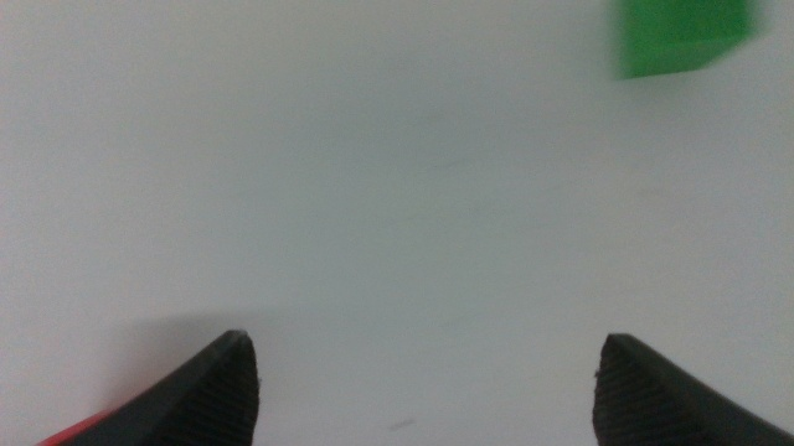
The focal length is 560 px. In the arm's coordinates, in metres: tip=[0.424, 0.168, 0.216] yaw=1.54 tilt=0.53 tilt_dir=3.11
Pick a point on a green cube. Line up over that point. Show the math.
Green cube: at (679, 32)
Going straight down, the gripper lands at: (407, 344)
Error right in the image: about 0.133 m
Error up in the image: about 0.155 m
Image right, in the arm's axes = (cos(yaw), sin(yaw)) = (cos(1.54), sin(1.54)) = (0.031, 1.000)
Image up, in the arm's axes = (-sin(yaw), cos(yaw)) = (-1.000, 0.031)
Move = error right * image right + error up * image up = 0.133 * (0.031, 1.000) + 0.155 * (-1.000, 0.031) = (-0.151, 0.138) m
New position = tip + move = (0.424, 0.168) + (-0.151, 0.138) = (0.273, 0.306) m
Length of the move = sqrt((-0.151)^2 + 0.138^2) = 0.205 m
Lined up before moving (within 0.02 m)? 0.205 >= 0.02, so no
